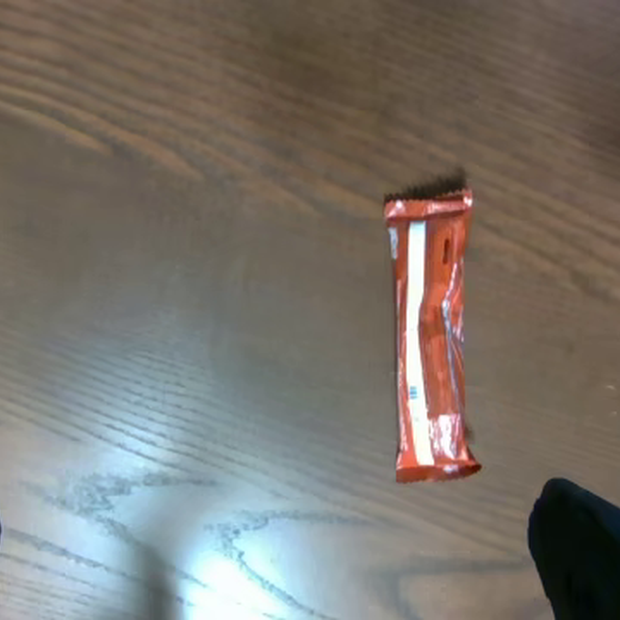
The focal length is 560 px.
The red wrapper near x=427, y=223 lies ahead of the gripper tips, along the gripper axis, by 26.1 centimetres.
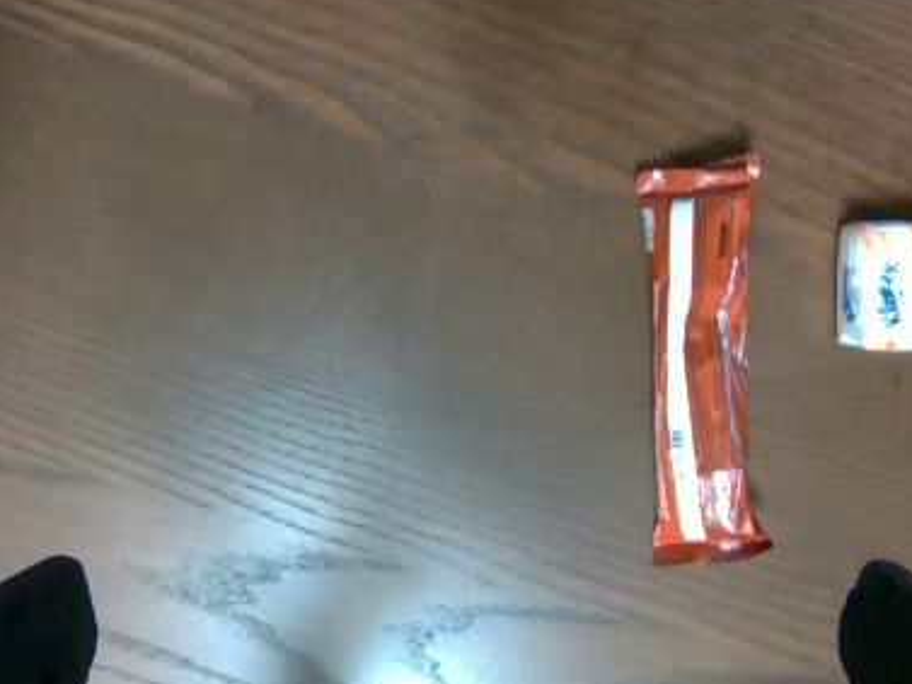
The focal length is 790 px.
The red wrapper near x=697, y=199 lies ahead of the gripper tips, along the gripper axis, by 26.1 centimetres.
